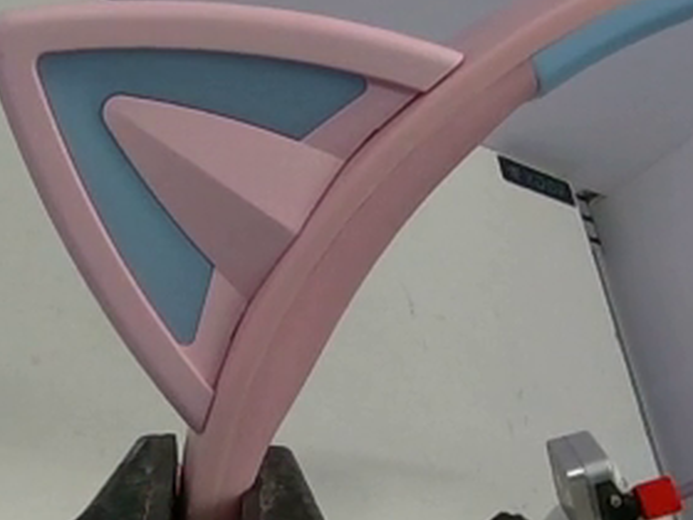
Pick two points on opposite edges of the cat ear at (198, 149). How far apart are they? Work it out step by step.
Physical size ~ 3.9 cm
Opposite edges: (5, 12), (304, 224)
Size in pixels = sqrt((304 - 5)**2 + (224 - 12)**2) = 367 px
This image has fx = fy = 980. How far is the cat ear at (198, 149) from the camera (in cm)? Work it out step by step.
Depth = focal length * physical size / size in pixels = 980 * 3.9 / 367 = 10.4 cm
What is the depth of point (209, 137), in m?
0.107
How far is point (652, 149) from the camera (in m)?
1.052
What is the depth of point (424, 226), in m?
0.889
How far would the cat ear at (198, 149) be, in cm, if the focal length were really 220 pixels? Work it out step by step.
Depth = focal length * physical size / size in pixels = 220 * 3.9 / 367 = 2.3 cm
